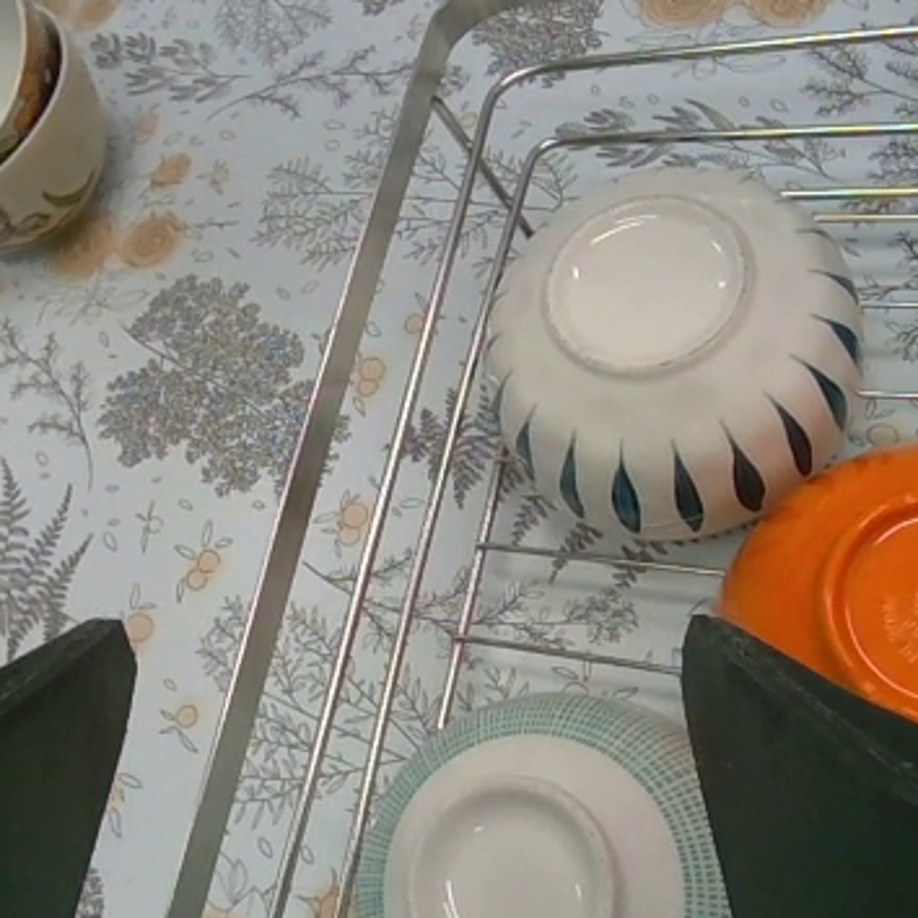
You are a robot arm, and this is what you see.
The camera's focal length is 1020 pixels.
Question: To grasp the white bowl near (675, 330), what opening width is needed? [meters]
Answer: About 0.100 meters.

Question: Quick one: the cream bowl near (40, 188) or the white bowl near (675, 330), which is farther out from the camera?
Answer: I'd go with the cream bowl.

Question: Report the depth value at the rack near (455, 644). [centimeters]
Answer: 31.8 centimeters.

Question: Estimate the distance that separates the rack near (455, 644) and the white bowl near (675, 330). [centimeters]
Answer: approx 11.7 centimeters

